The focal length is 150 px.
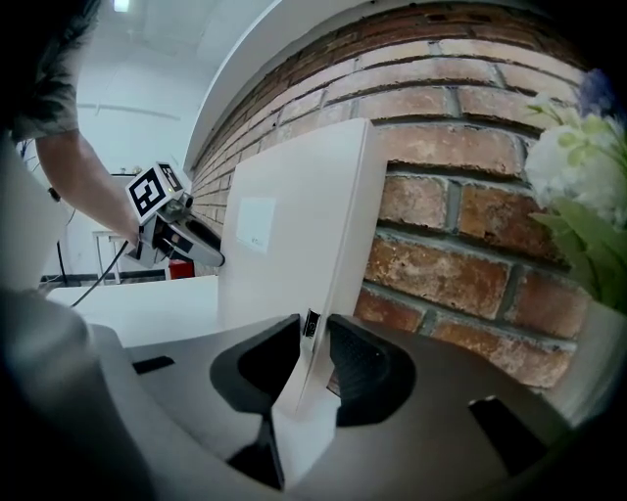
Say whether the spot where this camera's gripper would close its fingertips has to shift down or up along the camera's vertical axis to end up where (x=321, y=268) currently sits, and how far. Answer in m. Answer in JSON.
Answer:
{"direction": "up", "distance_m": 0.035}

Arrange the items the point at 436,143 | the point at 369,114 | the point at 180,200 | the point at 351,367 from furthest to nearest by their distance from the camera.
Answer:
the point at 180,200, the point at 369,114, the point at 436,143, the point at 351,367

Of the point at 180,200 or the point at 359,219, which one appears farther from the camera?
the point at 180,200

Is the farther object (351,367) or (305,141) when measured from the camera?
(305,141)

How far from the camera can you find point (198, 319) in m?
0.265

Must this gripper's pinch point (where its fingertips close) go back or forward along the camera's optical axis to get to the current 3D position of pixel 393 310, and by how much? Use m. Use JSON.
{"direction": "forward", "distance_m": 0.025}

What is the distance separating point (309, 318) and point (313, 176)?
0.389ft

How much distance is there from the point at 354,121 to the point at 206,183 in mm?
978

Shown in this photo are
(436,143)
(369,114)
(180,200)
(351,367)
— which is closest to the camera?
(351,367)

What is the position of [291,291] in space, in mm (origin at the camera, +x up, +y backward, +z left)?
(-40, -126, 21)

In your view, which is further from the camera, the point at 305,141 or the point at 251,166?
the point at 251,166

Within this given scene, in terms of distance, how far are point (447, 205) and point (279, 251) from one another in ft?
0.514

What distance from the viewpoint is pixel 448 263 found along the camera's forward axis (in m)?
0.102

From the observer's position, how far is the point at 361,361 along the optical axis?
2.74 inches

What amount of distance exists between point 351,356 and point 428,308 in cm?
8.8

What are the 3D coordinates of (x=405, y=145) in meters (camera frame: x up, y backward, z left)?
(0.102, -0.121, -0.092)

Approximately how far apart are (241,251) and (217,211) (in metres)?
0.455

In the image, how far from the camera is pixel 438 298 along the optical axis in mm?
106

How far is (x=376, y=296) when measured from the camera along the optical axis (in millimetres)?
143

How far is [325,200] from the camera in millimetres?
113

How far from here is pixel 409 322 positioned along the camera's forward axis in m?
0.121

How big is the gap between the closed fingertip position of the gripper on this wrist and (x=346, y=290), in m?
0.038

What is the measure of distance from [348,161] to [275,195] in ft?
0.250

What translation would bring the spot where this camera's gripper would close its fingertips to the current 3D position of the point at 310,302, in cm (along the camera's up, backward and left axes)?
(0.6, -0.9, -0.3)

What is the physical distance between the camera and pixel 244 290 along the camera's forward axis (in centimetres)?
16.8

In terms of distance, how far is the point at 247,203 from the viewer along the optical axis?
175 mm

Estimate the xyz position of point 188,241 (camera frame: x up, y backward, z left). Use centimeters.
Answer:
(0.6, -18.2, 18.9)
